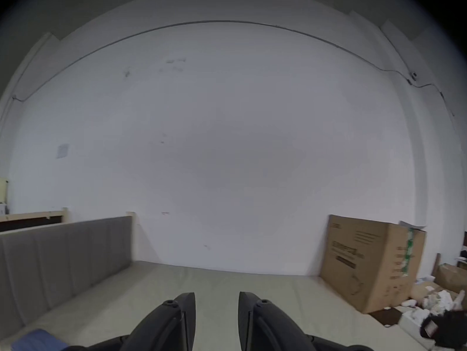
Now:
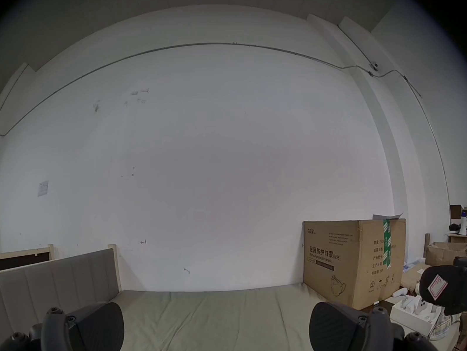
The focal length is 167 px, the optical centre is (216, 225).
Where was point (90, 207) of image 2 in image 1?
[111, 172]
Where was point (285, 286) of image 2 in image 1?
[302, 277]
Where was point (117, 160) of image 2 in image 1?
[145, 126]
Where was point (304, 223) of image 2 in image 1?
[330, 216]
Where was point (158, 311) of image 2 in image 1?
[174, 286]
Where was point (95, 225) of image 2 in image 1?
[114, 191]
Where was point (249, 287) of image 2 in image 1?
[267, 273]
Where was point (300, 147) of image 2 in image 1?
[335, 140]
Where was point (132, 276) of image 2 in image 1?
[148, 247]
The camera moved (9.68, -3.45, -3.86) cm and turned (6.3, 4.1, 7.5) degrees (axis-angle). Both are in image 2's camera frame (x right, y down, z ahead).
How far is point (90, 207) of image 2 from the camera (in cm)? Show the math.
Same point in image 1: (111, 172)
Lens distortion: too large to triangulate
Depth by eye ≈ 121.4 cm
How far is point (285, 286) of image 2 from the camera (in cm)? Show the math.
Same point in image 1: (302, 277)
Lens distortion: too large to triangulate
Depth by eye ≈ 116.8 cm
